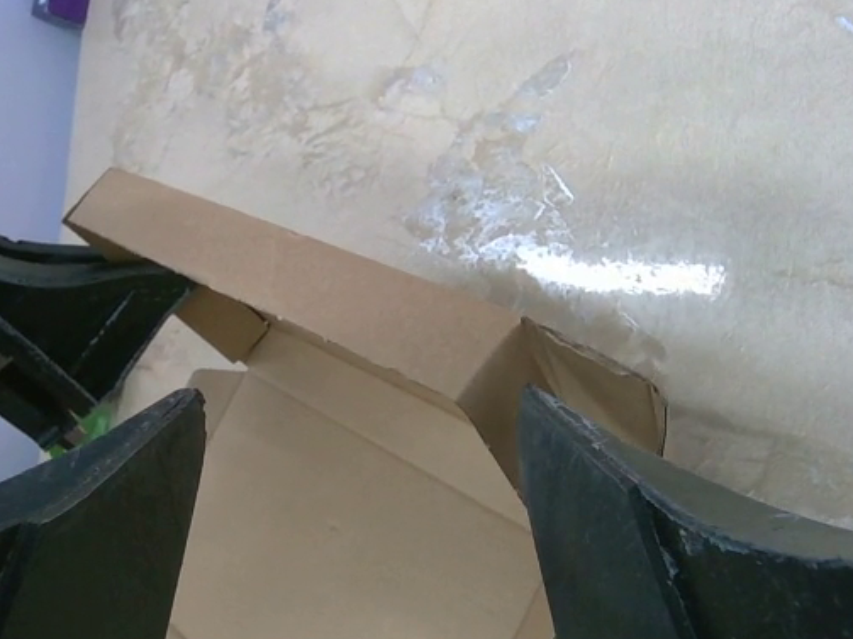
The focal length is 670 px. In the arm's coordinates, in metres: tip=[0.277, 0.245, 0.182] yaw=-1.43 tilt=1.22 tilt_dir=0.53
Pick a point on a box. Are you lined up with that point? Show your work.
Box: at (362, 582)
Spot straight below the gripper: (658, 419)
Error right in the picture ≈ -0.116 m
Error up in the picture ≈ -0.070 m
Picture right, in the arm's axes = (cos(yaw), sin(yaw)) = (cos(-1.43), sin(-1.43)) = (0.140, -0.990)
Picture up, in the arm's axes = (-sin(yaw), cos(yaw)) = (0.990, 0.140)
Move = error right × picture right + error up × picture up = -0.116 × (0.140, -0.990) + (-0.070) × (0.990, 0.140) = (-0.086, 0.105) m
New position = tip + move = (0.277, 0.245) + (-0.086, 0.105) = (0.191, 0.350) m
Length of the move = √((-0.086)² + 0.105²) = 0.136 m
Lined up (within 0.02 m)? 0.136 ≥ 0.02, so no
